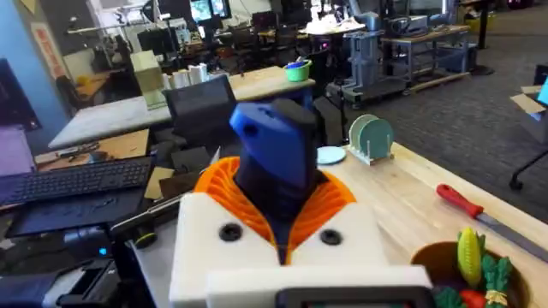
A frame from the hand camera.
In the depth comparison of the spot at <359, 115> and the spot at <470, 62>, the closer one is the spot at <359, 115>.
The actual distance between the spot at <359, 115> and the spot at <442, 244> is close to 3.59 m.
The depth of the spot at <49, 158> is 1.83 m.
Out of the spot at <219, 56> and the spot at <402, 195>, closest to the camera is the spot at <402, 195>.
The depth of the spot at <442, 244> is 0.47 m.
The image puts the spot at <381, 113> at a depth of 3.93 m.
